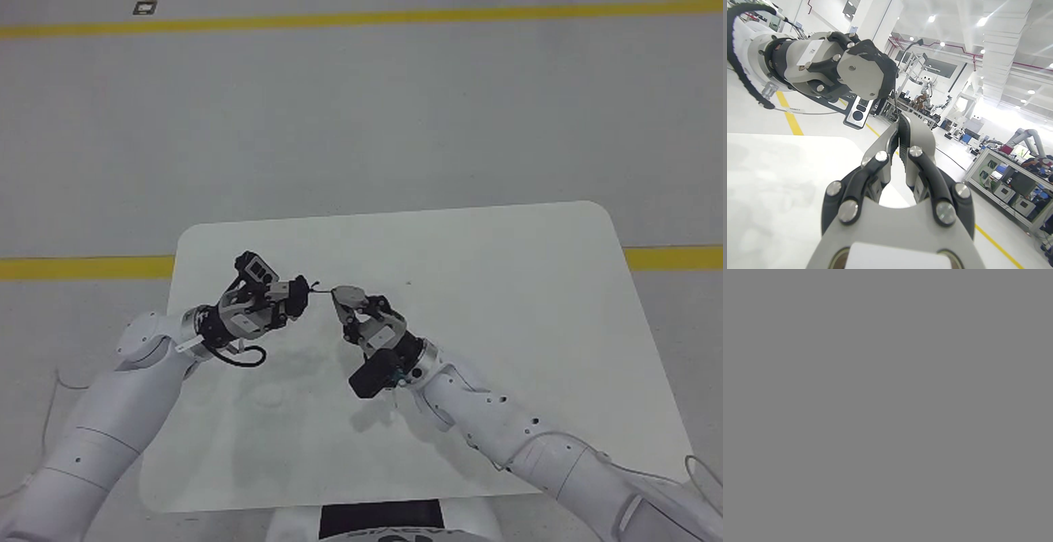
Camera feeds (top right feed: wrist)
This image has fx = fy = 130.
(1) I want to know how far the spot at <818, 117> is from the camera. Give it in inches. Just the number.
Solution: 87.5
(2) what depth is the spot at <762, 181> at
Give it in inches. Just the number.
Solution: 11.8
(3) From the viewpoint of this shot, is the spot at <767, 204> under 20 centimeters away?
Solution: Nope
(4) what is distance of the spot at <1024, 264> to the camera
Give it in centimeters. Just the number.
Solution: 150.8
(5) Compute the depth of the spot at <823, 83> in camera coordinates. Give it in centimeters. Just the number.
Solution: 13.8
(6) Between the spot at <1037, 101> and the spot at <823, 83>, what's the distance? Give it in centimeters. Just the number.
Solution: 816.0
